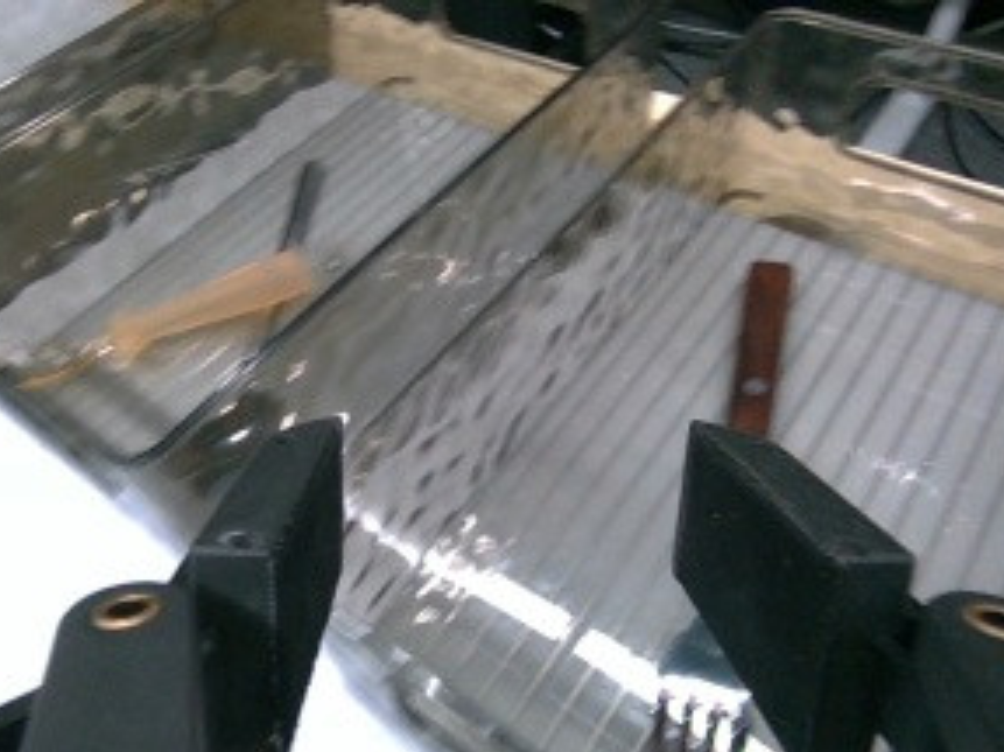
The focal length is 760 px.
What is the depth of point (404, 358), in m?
0.246
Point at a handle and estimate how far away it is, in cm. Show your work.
Position in the image: (264, 285)
Edges: (110, 343), (310, 267)
Span in the image = sqrt((310 - 110)^2 + (343 - 267)^2) = 214 px
Physical span ≈ 8.0 cm
Distance from the camera = focal length * physical span / span in the image = 760 * 8.0 / 214 = 28.4 cm
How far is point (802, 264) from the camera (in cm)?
29.1
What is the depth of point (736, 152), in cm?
30.1
